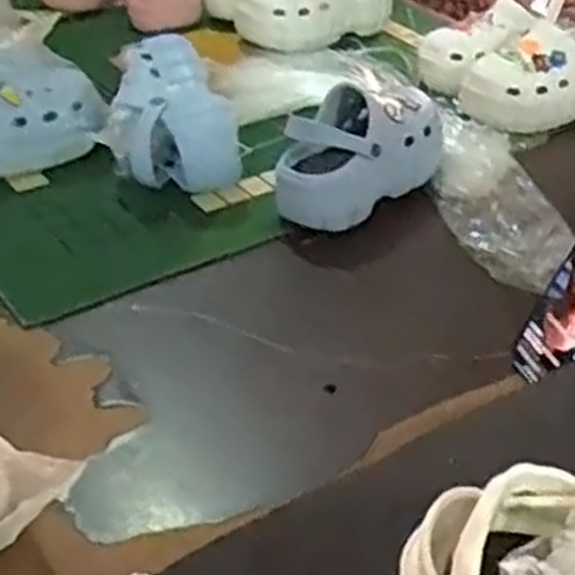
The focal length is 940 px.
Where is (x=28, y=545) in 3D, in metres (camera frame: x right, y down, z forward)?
(-0.173, 0.172, 0.655)

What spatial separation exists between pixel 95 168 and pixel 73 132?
5.0 cm

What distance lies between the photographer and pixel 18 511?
2.008 ft

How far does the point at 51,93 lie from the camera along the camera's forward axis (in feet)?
3.484

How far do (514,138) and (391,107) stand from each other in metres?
0.208

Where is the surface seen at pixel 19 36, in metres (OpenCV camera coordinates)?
(-0.319, -0.299, 1.135)

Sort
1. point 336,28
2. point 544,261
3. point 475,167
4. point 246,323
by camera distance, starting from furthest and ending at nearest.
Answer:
1. point 336,28
2. point 475,167
3. point 246,323
4. point 544,261

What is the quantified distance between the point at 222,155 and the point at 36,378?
1.110ft

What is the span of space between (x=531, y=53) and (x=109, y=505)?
2.503 ft

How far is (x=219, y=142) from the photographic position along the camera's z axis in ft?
3.357

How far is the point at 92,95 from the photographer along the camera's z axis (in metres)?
1.110

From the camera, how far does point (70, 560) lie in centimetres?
65.6

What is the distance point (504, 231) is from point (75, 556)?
551mm

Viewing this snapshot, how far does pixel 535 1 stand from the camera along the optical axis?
1.279 metres

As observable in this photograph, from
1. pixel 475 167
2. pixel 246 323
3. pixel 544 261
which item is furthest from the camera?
pixel 475 167

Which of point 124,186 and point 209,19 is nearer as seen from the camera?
point 124,186

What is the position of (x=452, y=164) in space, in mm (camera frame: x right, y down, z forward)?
(191, -142, 1070)

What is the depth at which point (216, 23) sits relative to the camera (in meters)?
1.442

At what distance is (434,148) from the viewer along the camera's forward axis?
1.061m

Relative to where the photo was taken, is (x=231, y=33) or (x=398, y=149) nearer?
(x=398, y=149)

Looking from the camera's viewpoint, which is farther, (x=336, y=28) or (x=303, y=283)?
(x=336, y=28)

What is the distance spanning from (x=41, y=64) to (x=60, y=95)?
5.0 cm

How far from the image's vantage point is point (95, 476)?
2.399 feet
